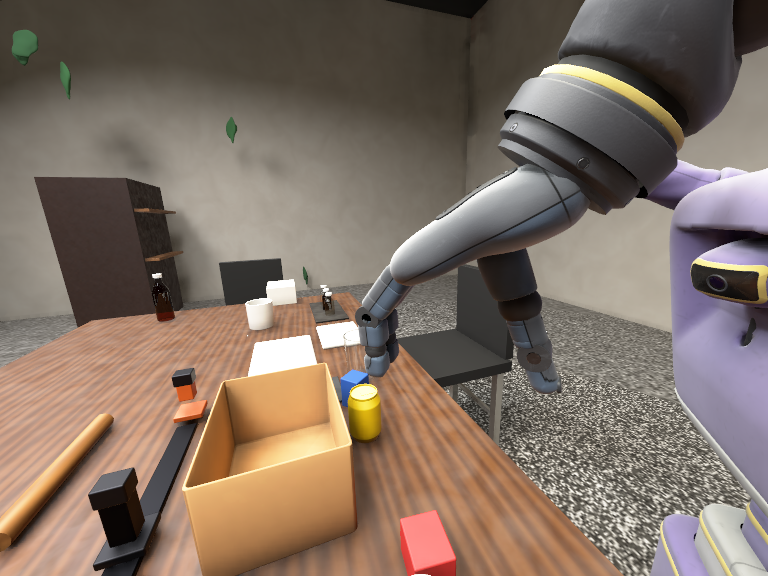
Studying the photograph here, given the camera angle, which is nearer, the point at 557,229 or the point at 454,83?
the point at 557,229

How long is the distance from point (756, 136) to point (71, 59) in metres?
6.703

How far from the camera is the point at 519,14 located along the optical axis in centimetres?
392.1

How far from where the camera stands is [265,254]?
455.6 cm

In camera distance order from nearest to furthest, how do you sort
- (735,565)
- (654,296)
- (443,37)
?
(735,565) < (654,296) < (443,37)

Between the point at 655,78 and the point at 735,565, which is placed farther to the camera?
the point at 735,565

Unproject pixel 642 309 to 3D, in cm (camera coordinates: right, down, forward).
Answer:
(258.2, 21.5, 291.0)

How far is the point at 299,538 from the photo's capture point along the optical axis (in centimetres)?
31.5

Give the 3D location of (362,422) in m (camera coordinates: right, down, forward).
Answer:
(-0.034, 0.211, 0.458)

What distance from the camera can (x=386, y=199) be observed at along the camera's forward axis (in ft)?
16.399

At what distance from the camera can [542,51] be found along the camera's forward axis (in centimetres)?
365.5

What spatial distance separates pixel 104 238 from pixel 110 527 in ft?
12.362

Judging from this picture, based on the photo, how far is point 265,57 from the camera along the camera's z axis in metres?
4.031

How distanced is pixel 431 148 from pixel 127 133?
4.346 meters

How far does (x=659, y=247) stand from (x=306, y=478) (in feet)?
11.950

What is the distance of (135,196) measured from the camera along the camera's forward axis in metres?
3.079

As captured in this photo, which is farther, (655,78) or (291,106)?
(291,106)

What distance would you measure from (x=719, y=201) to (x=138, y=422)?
1000mm

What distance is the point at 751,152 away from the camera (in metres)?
2.140

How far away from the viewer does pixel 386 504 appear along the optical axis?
1.219ft

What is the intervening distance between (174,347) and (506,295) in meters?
1.011

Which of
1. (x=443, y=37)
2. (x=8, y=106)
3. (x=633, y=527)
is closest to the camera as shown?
(x=633, y=527)

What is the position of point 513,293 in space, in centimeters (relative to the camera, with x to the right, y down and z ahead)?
(6.9, 0.3, 15.6)
